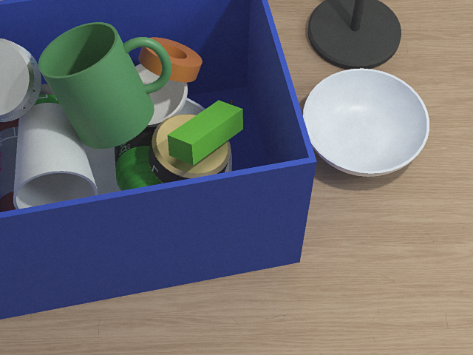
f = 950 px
range to the block at (x=205, y=132): 96.1 cm.
range to the bowl at (x=366, y=122): 118.3 cm.
range to pixel (x=145, y=56): 101.5 cm.
range to the mug at (x=104, y=87): 91.9 cm.
range to pixel (x=361, y=1): 119.4 cm.
range to pixel (x=338, y=139): 116.9 cm.
far object pixel (x=255, y=163) vs pixel (x=18, y=217): Pixel (x=255, y=163).
